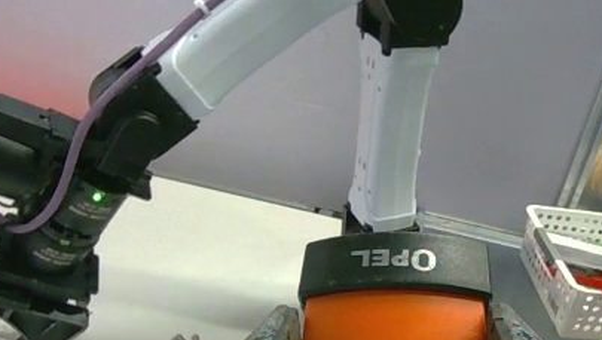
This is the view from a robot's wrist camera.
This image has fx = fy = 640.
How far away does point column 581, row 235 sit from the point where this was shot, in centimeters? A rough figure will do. 91
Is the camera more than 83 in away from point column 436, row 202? nope
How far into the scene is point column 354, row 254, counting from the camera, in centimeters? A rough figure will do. 15
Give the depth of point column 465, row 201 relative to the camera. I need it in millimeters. 997
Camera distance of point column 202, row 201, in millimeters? 948
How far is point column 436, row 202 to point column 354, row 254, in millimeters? 888
